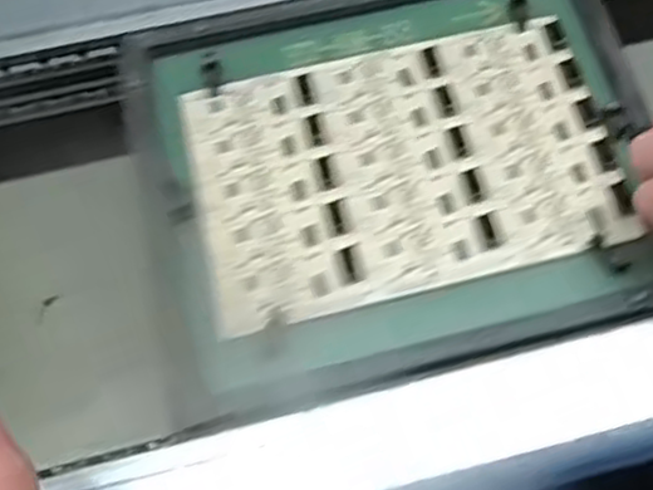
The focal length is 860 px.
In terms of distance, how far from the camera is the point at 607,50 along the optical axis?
42.4 cm

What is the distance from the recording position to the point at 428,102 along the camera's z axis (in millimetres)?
421

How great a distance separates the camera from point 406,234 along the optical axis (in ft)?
1.296

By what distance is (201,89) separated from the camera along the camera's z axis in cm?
43.2

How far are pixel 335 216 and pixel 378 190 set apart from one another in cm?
2.4

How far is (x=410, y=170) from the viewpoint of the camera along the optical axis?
407 millimetres

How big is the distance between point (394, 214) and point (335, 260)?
36 millimetres

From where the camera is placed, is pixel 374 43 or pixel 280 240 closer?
pixel 280 240

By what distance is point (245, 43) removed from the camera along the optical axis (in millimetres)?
442

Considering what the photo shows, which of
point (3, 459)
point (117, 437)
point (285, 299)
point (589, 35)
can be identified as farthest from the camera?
point (117, 437)

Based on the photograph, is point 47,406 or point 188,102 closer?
point 188,102

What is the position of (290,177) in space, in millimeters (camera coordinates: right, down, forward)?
(-16, -32, 410)

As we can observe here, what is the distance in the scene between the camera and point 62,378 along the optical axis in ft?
1.650

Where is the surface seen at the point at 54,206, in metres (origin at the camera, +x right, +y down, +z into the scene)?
(-0.162, -0.023, 0.537)

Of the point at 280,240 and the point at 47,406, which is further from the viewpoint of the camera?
the point at 47,406

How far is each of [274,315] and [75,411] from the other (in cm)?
17.0

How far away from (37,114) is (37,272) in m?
0.096

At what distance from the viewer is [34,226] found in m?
0.533

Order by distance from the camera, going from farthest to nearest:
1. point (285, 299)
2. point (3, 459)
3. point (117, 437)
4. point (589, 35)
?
point (117, 437) → point (589, 35) → point (285, 299) → point (3, 459)

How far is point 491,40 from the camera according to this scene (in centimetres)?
43.3

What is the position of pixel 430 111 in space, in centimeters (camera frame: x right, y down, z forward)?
(5.1, -6.6, 41.8)

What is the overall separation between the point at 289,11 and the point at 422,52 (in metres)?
0.074

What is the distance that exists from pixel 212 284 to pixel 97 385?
0.494 feet
